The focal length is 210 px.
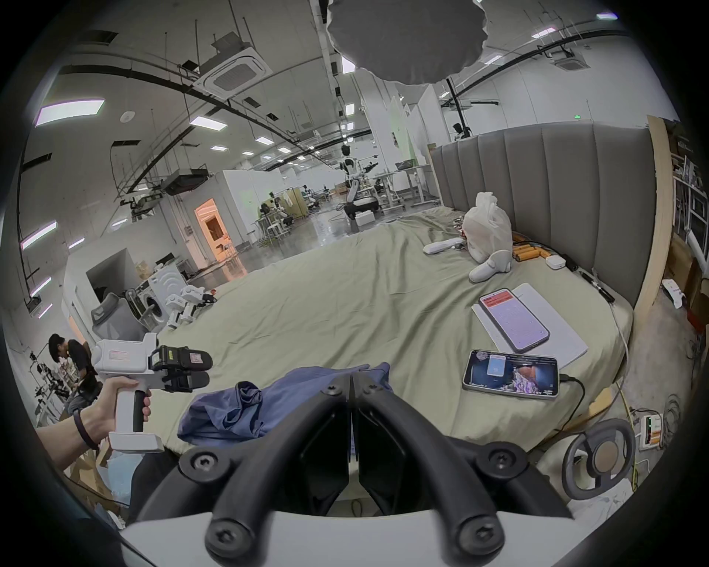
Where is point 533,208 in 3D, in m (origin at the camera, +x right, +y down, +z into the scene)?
(0.524, -0.222, 0.445)

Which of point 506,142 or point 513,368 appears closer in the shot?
point 513,368

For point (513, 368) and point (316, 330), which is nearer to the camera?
point (513, 368)

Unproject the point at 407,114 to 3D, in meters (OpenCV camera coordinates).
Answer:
(1.034, -3.316, 3.140)

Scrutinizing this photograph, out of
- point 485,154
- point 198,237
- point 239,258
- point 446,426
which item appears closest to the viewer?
point 446,426

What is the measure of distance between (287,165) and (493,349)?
8.131 m

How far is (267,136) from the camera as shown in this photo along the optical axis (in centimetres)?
601.7

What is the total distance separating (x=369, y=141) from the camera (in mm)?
6223

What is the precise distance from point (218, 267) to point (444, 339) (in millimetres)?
6843

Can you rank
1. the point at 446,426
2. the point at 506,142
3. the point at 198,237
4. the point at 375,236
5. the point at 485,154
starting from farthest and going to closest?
the point at 198,237 > the point at 375,236 > the point at 485,154 > the point at 506,142 > the point at 446,426

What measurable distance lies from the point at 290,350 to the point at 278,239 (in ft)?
18.192

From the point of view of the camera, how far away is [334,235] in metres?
3.704

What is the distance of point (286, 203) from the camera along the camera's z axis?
6805mm

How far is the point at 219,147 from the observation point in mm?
5576

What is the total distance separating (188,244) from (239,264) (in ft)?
11.416

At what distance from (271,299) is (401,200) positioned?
4.314 m

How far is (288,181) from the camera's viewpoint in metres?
6.776

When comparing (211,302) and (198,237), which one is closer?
(211,302)

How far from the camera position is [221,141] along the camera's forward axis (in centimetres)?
541.8

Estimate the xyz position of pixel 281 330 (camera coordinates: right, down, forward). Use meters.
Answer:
(-0.207, 0.131, 0.558)

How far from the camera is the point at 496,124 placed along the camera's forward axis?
4.133m

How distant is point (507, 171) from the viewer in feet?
1.607

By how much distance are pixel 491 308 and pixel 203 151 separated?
29.840 ft
